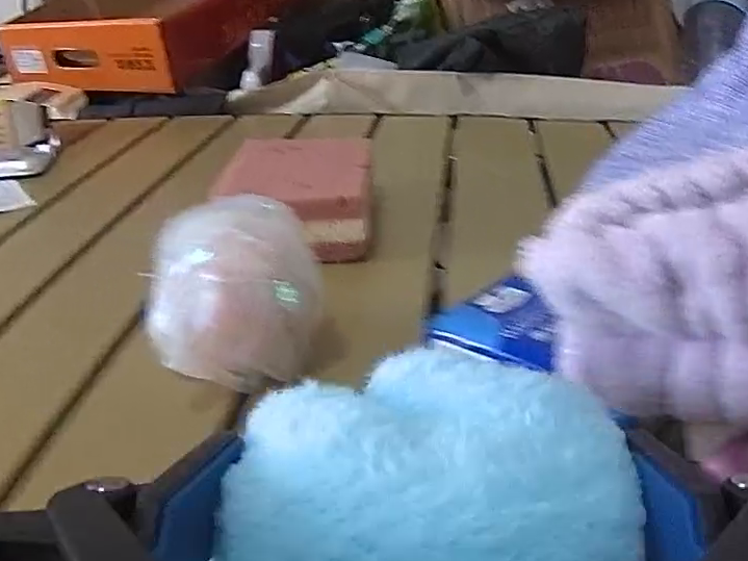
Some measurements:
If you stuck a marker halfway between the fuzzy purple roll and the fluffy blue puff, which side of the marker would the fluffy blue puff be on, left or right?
Left
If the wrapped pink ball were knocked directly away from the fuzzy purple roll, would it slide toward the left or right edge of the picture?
Left
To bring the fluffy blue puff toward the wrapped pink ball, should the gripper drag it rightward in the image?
No
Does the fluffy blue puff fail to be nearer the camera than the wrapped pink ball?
No
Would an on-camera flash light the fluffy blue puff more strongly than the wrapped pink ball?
Yes
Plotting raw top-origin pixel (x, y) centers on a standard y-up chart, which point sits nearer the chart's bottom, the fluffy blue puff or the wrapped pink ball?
The wrapped pink ball
